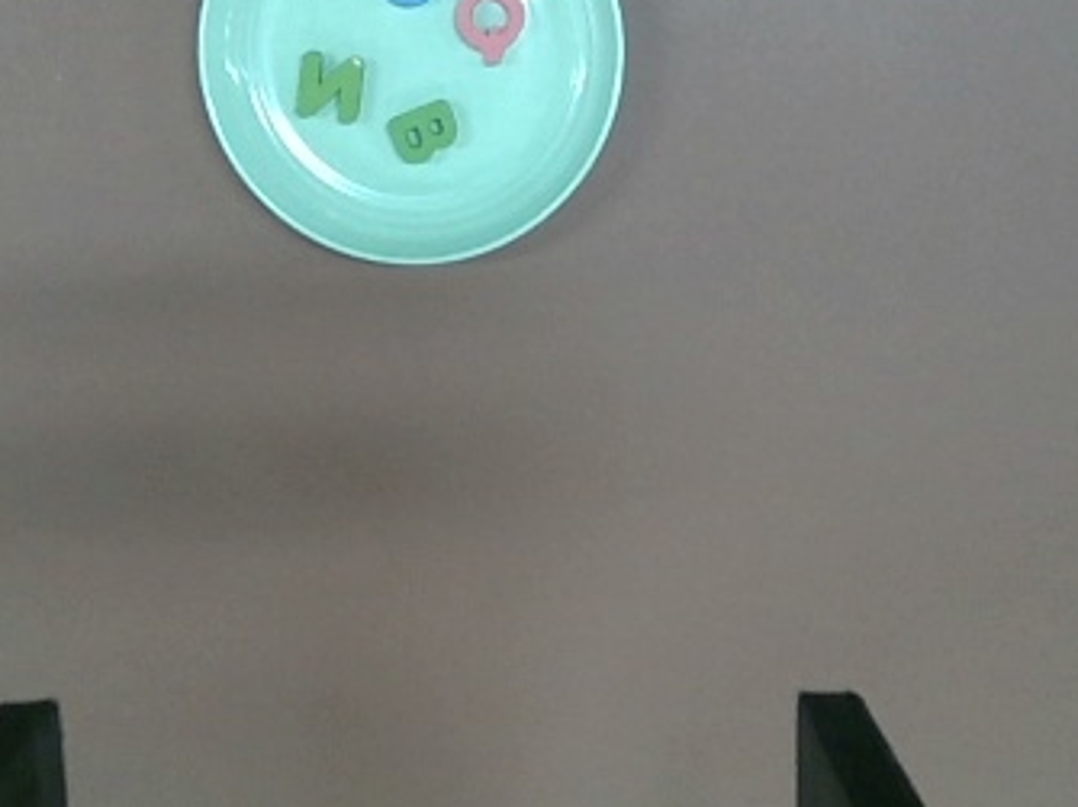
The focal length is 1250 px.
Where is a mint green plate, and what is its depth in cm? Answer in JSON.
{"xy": [416, 133], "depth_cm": 60.2}
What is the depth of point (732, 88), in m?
0.602
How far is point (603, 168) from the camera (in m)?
0.610
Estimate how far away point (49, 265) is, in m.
0.627
